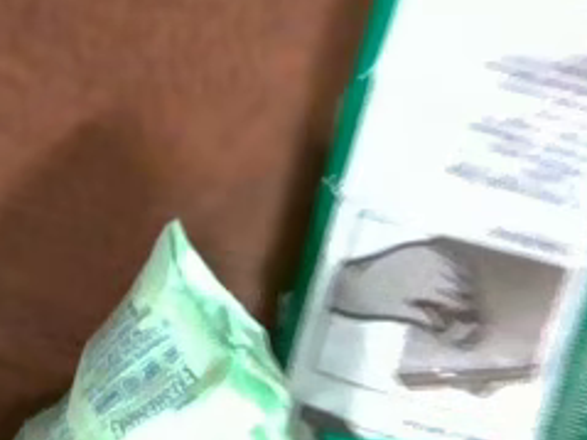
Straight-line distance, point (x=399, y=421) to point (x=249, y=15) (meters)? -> Approximately 0.098 meters.
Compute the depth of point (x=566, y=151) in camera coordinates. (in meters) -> Around 0.195 meters.
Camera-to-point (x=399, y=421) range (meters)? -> Roughly 0.187 meters from the viewpoint.
